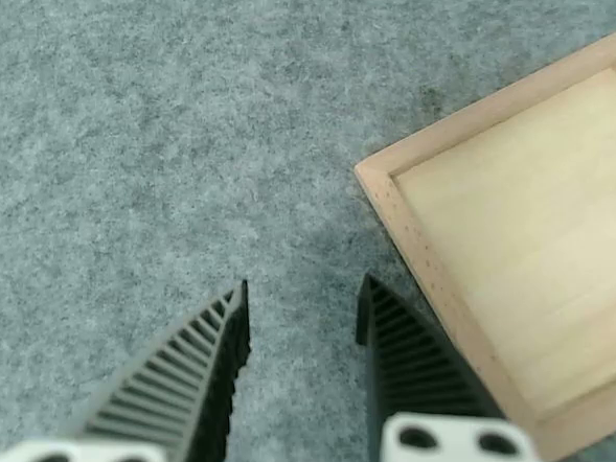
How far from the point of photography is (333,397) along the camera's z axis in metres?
0.170

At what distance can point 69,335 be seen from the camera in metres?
0.185

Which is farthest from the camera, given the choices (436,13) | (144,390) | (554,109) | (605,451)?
(436,13)

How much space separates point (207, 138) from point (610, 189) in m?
0.158

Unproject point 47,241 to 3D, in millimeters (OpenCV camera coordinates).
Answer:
(-108, 5, 194)

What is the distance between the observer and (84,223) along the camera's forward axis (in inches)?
7.67

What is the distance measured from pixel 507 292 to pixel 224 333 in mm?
113

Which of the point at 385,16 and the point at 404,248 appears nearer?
the point at 404,248

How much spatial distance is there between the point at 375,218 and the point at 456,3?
0.104m

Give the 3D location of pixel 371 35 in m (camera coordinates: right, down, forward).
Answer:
(0.028, -0.085, 0.206)

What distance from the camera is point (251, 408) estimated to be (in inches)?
6.76

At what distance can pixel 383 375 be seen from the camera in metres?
0.091

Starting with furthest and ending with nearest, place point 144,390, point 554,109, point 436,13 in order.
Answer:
point 436,13 > point 554,109 > point 144,390

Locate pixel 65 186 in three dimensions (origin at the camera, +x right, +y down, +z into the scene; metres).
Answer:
(-0.103, -0.019, 0.200)

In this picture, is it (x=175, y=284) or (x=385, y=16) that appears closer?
(x=175, y=284)

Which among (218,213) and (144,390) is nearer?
(144,390)

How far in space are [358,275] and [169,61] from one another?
128 mm

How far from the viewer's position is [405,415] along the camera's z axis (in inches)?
3.05

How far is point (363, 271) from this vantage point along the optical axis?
180 millimetres

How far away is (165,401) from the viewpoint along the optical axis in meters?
0.085

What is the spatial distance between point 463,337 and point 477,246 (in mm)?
34

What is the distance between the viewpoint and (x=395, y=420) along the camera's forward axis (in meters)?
0.076

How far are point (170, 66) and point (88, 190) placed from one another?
0.066 meters
